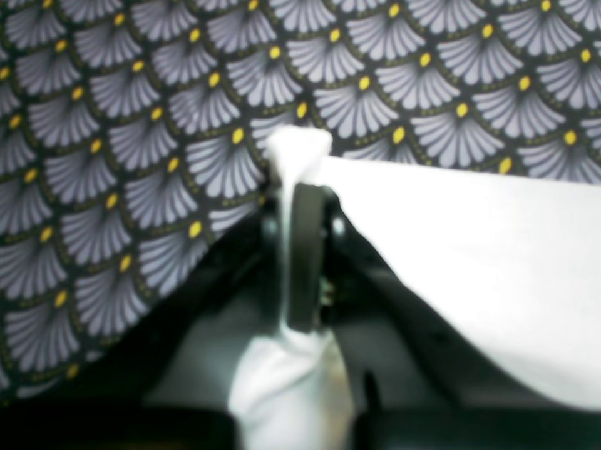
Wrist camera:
Is the spot at pixel column 399, row 116 less than 60 mm out from the lens?
no
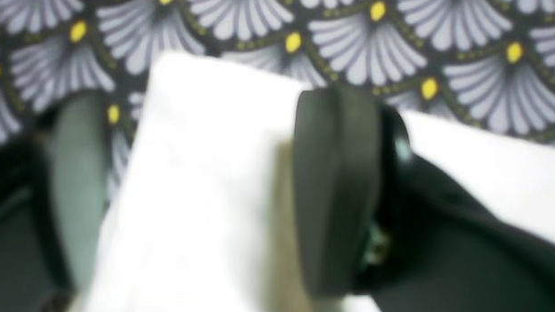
Is the spot at pixel column 346, row 303 less than 70 mm out from the lens?
no
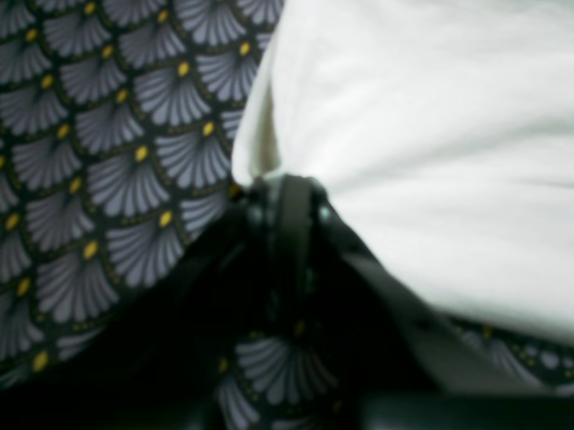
Is the spot at pixel column 32, row 242 less than 200 mm out from the lens?
yes
